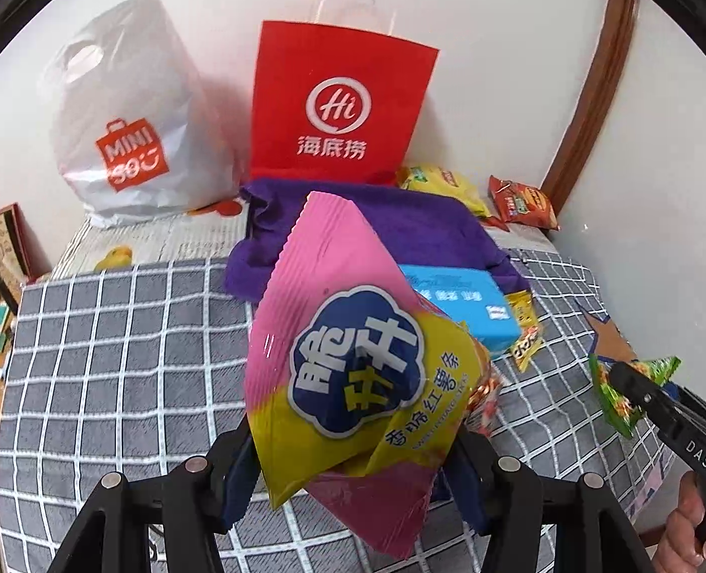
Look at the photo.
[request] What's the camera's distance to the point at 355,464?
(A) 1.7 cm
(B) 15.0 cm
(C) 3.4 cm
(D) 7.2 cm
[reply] D
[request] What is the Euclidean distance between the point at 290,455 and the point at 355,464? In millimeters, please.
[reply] 18 mm
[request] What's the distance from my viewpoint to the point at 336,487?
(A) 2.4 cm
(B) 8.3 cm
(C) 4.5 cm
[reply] B
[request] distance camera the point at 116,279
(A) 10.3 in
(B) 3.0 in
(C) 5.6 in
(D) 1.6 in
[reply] A
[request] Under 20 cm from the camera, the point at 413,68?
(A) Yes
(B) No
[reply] B
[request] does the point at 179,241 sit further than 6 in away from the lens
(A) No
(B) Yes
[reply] B
